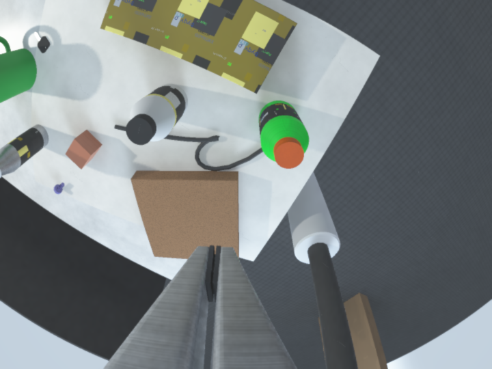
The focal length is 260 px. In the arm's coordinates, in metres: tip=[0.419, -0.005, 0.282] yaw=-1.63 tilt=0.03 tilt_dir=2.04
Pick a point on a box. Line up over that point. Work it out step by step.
Box: pixel (207, 33)
Going straight down, the gripper lands at: (239, 97)
Error right in the image ≈ -0.036 m
Error up in the image ≈ 0.087 m
Image right, in the arm's axes = (cos(yaw), sin(yaw)) = (cos(-1.63), sin(-1.63)) = (-0.059, -0.998)
Image up, in the arm's axes = (-sin(yaw), cos(yaw)) = (0.998, -0.059)
Move = error right × image right + error up × image up = -0.036 × (-0.059, -0.998) + 0.087 × (0.998, -0.059) = (0.089, 0.031) m
New position = tip + move = (0.419, -0.005) + (0.089, 0.031) = (0.508, 0.026) m
Length of the move = √(0.089² + 0.031²) = 0.094 m
Already lined up (within 0.02 m)? 0.094 ≥ 0.02, so no
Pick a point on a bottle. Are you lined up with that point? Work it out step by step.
Bottle: pixel (283, 134)
Going straight down, the gripper lands at: (239, 97)
Error right in the image ≈ 0.049 m
Error up in the image ≈ -0.014 m
Image right, in the arm's axes = (cos(yaw), sin(yaw)) = (cos(-1.63), sin(-1.63)) = (-0.059, -0.998)
Image up, in the arm's axes = (-sin(yaw), cos(yaw)) = (0.998, -0.059)
Move = error right × image right + error up × image up = 0.049 × (-0.059, -0.998) + (-0.014) × (0.998, -0.059) = (-0.017, -0.048) m
New position = tip + move = (0.419, -0.005) + (-0.017, -0.048) = (0.402, -0.053) m
Length of the move = √((-0.017)² + (-0.048)²) = 0.051 m
Lined up (within 0.02 m)? 0.051 ≥ 0.02, so no
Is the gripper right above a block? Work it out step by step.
Block: pixel (83, 149)
Going straight down, the gripper lands at: (239, 97)
Error right in the image ≈ -0.235 m
Error up in the image ≈ -0.058 m
Image right, in the arm's axes = (cos(yaw), sin(yaw)) = (cos(-1.63), sin(-1.63)) = (-0.059, -0.998)
Image up, in the arm's axes = (-sin(yaw), cos(yaw)) = (0.998, -0.059)
Move = error right × image right + error up × image up = -0.235 × (-0.059, -0.998) + (-0.058) × (0.998, -0.059) = (-0.044, 0.238) m
New position = tip + move = (0.419, -0.005) + (-0.044, 0.238) = (0.375, 0.233) m
Length of the move = √((-0.044)² + 0.238²) = 0.242 m
Lined up (within 0.02 m)? 0.242 ≥ 0.02, so no
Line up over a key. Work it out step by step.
Key: pixel (42, 43)
Going straight down, the gripper lands at: (239, 97)
Error right in the image ≈ -0.309 m
Error up in the image ≈ 0.115 m
Image right, in the arm's axes = (cos(yaw), sin(yaw)) = (cos(-1.63), sin(-1.63)) = (-0.059, -0.998)
Image up, in the arm's axes = (-sin(yaw), cos(yaw)) = (0.998, -0.059)
Move = error right × image right + error up × image up = -0.309 × (-0.059, -0.998) + 0.115 × (0.998, -0.059) = (0.133, 0.302) m
New position = tip + move = (0.419, -0.005) + (0.133, 0.302) = (0.552, 0.297) m
Length of the move = √(0.133² + 0.302²) = 0.330 m
Already lined up (within 0.02 m)? 0.330 ≥ 0.02, so no
